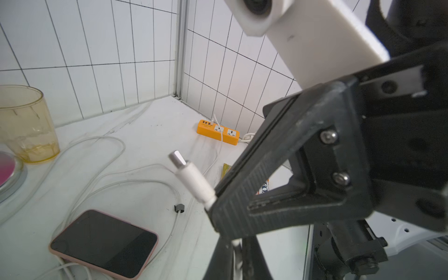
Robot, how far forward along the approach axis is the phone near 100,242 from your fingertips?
9.9 cm
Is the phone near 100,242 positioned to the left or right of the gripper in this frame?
left
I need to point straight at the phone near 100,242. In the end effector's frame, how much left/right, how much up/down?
left by 21.6 cm / down by 17.3 cm
